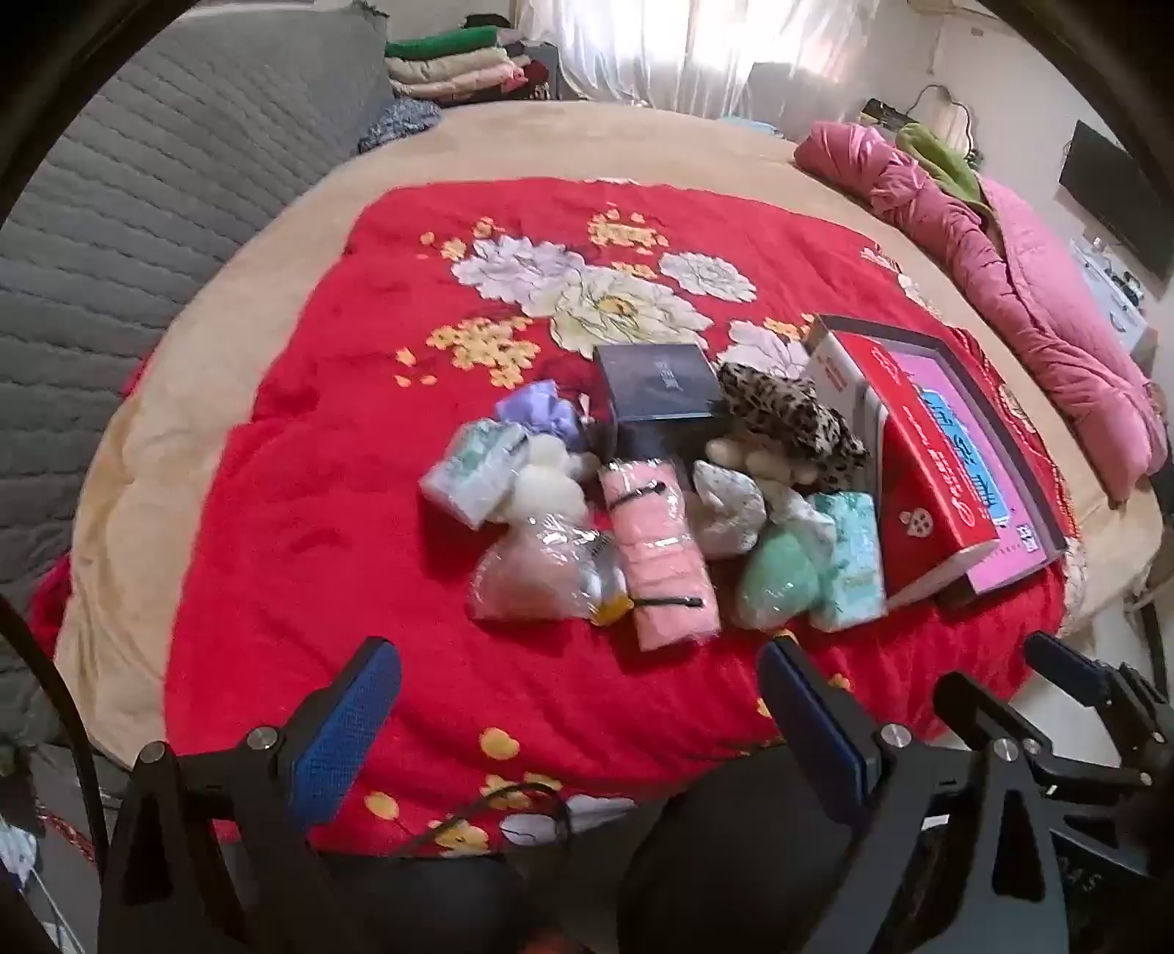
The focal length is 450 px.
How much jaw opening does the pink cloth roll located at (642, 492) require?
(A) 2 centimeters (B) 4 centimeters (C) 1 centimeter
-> B
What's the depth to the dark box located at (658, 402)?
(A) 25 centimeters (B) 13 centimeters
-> A
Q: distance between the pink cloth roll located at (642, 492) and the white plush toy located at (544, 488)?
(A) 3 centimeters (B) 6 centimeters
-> B
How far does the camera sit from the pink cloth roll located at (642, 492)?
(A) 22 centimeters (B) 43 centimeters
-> A
